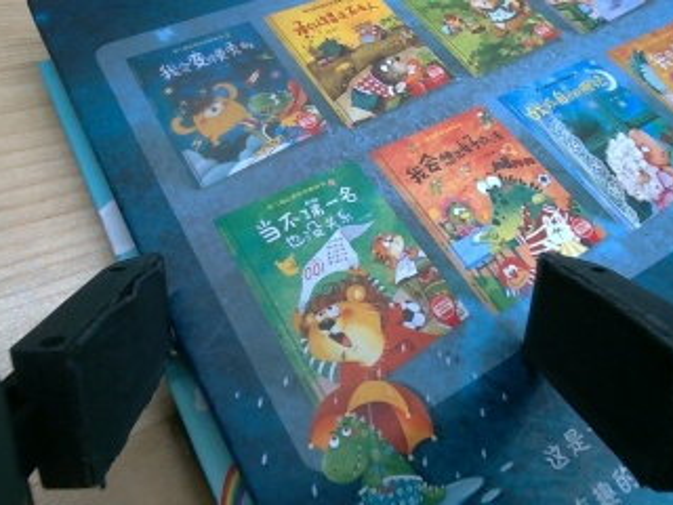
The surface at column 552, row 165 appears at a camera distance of 13 cm.
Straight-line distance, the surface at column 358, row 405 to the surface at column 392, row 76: 10 cm.
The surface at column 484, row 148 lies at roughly 13 cm from the camera.
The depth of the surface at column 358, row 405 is 10 cm.
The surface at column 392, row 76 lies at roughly 14 cm from the camera.
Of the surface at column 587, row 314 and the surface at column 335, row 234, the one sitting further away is the surface at column 335, row 234.
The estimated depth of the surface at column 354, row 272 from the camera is 11 cm.
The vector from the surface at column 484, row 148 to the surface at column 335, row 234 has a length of 5 cm.
